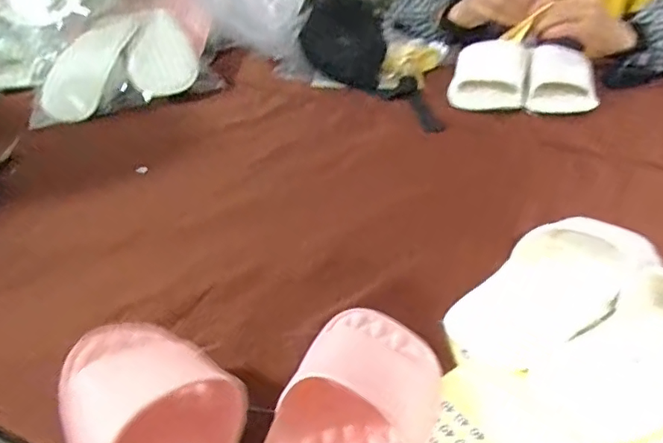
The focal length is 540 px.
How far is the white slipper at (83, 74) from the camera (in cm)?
75.8
